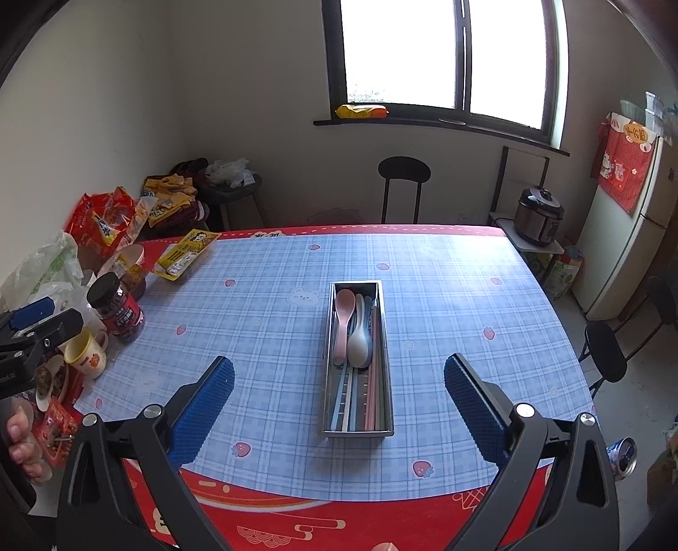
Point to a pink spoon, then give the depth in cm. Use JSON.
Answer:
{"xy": [344, 321], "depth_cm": 44.6}

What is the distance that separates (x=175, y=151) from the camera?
1075mm

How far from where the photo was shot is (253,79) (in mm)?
947

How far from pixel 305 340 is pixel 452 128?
126.9 cm

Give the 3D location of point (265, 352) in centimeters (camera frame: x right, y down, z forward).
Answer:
(-12.6, 12.4, 43.1)

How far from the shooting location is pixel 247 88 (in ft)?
3.204

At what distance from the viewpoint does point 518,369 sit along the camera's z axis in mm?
357

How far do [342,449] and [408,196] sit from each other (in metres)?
1.301

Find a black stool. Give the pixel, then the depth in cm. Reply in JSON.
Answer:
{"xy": [404, 169], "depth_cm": 109.7}

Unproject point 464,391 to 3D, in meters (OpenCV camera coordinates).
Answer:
(0.050, 0.043, 0.087)

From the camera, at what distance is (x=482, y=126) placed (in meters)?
1.121

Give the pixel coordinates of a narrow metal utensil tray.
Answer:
(331, 381)

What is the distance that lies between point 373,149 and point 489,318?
1.068 metres

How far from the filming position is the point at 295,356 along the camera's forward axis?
423mm

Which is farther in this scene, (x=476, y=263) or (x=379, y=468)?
(x=476, y=263)

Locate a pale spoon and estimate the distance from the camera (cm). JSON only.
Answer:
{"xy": [358, 339], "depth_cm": 41.3}

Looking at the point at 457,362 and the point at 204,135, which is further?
the point at 204,135

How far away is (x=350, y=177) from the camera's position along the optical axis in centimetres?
130.5

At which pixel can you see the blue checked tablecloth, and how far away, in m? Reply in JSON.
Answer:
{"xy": [445, 296], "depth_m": 0.499}

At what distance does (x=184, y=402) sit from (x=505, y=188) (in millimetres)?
1717

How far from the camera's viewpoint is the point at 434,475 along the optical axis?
10.25 inches

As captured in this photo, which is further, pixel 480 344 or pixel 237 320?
pixel 237 320

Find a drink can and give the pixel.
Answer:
(622,456)
